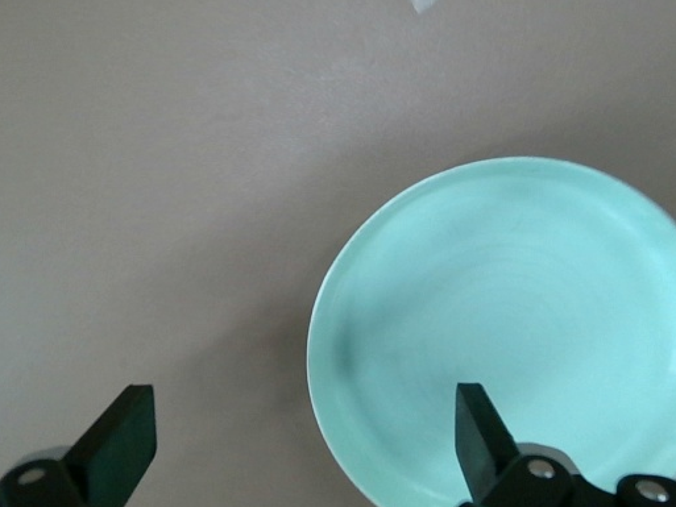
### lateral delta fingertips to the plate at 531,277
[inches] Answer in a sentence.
To line the gripper up with the plate at 531,277, it needs to move 4.0 in to the right.

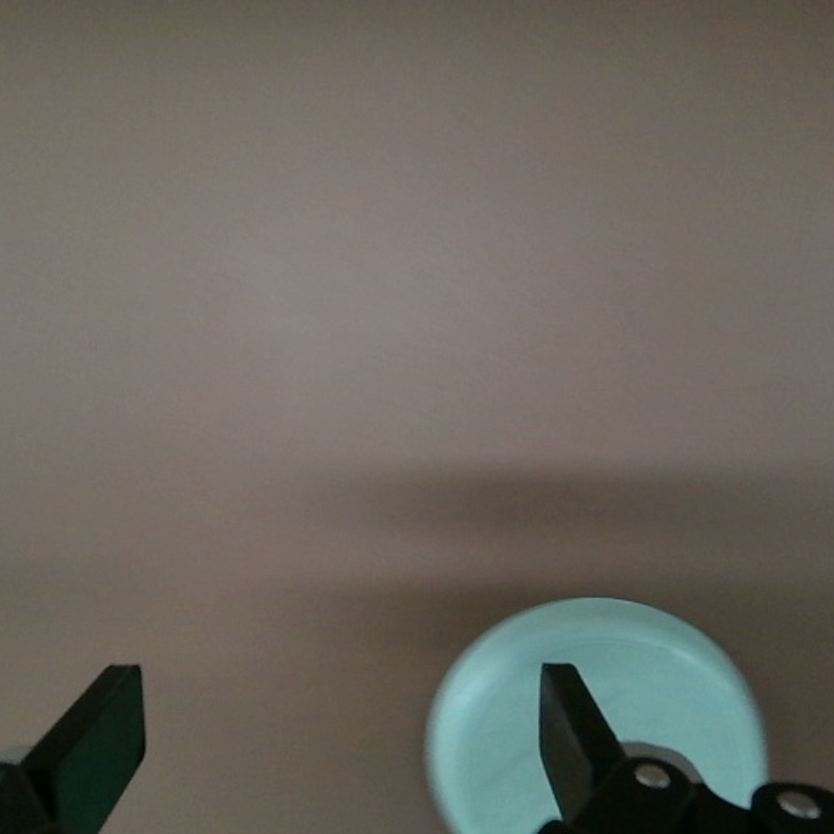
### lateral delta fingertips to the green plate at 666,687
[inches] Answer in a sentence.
To line the gripper up with the green plate at 666,687, it needs to move 5.9 in to the right.

